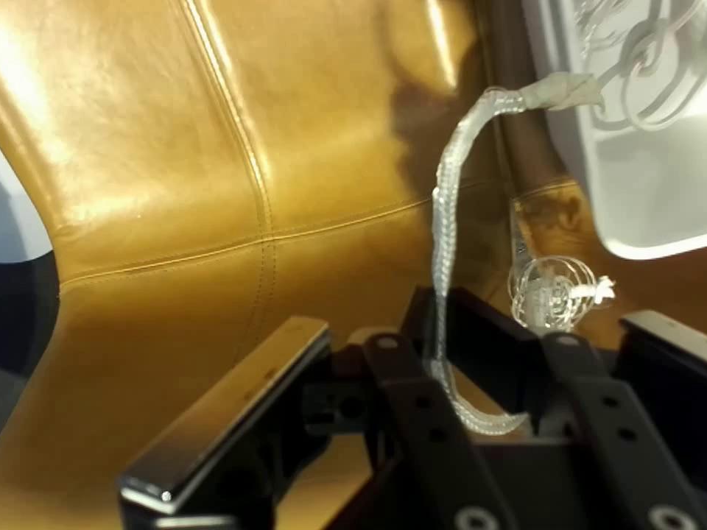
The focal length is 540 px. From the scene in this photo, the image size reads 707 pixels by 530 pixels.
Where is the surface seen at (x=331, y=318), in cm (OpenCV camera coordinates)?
(-1.6, 3.8, 38.4)

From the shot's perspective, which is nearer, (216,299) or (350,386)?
(350,386)

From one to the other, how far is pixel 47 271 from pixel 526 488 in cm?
158.3

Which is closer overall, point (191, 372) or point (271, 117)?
point (191, 372)

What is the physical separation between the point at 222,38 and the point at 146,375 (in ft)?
0.876

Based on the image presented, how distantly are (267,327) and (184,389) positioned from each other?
2.83 inches

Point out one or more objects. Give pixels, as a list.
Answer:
- pale braided cord (443,220)

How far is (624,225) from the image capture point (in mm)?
289

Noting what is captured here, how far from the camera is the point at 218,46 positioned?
0.430 m

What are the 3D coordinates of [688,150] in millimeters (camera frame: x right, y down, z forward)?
(219, -75, 354)

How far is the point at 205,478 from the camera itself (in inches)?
3.36

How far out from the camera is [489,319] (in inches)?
5.50

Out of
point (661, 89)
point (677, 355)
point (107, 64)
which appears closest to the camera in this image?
point (677, 355)

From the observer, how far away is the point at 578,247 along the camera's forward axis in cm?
38.3

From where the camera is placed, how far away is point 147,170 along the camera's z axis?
0.483 metres

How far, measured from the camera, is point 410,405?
95 mm

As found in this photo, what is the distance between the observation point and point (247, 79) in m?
0.439

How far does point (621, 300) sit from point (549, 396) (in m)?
0.258
